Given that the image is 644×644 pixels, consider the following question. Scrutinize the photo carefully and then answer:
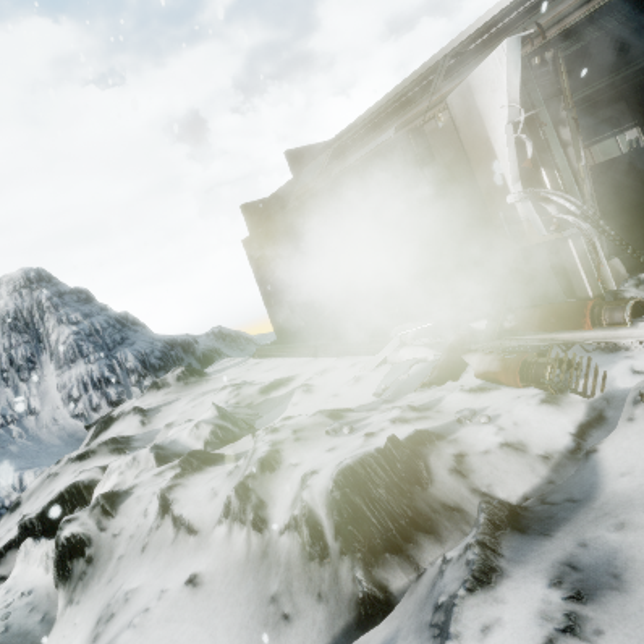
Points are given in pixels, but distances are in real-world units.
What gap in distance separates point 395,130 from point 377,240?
173 centimetres

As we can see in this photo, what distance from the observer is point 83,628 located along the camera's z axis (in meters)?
4.62

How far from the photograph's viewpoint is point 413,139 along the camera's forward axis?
22.3 ft

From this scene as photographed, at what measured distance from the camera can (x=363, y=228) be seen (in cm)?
847

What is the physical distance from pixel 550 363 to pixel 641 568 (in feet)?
6.27

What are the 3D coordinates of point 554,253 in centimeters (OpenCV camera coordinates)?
(258, -81, 585)

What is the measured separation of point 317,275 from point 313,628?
760cm

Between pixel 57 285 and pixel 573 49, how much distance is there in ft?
49.9

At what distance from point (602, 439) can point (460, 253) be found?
144 inches

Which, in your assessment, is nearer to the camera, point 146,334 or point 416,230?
point 416,230

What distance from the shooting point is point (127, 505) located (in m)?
5.67

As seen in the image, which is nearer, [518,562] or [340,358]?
[518,562]

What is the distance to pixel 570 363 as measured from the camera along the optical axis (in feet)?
14.0

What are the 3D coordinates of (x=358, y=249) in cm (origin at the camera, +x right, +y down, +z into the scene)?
(61, -129, 881)

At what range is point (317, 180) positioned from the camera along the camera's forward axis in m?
10.1

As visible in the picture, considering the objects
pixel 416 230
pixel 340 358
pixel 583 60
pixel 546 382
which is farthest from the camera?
pixel 583 60

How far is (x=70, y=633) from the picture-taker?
15.5 feet

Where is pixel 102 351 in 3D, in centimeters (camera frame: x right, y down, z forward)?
(-605, 73, 1423)

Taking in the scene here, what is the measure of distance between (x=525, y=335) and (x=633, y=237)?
7.49 metres

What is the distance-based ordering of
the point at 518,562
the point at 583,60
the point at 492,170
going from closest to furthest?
the point at 518,562
the point at 492,170
the point at 583,60

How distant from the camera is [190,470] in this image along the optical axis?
210 inches

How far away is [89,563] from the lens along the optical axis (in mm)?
5274
